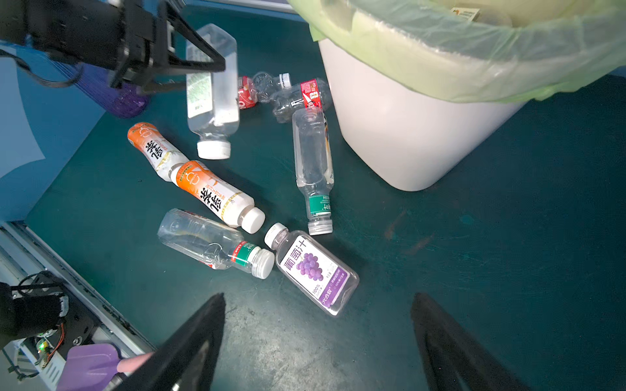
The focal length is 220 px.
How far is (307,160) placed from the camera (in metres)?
0.366

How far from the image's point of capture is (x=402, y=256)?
34.4 cm

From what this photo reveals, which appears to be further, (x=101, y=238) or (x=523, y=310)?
(x=101, y=238)

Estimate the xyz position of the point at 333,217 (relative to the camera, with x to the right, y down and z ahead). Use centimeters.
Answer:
(3.3, 6.2, 38.6)

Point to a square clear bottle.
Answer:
(217, 101)

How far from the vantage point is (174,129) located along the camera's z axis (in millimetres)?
533

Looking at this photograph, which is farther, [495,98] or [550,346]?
[550,346]

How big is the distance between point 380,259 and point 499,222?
0.187 m

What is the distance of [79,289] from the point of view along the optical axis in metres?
0.439

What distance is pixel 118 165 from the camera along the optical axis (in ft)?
1.744

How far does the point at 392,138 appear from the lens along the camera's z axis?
0.803ft

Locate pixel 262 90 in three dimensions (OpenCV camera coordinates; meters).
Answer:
(-0.110, -0.176, 0.462)

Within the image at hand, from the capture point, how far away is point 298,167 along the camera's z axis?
368 millimetres

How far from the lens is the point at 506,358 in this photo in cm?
28.2

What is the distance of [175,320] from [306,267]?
259mm

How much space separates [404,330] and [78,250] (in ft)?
2.163

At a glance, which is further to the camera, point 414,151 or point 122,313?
point 122,313

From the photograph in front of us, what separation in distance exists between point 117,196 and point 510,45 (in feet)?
2.222
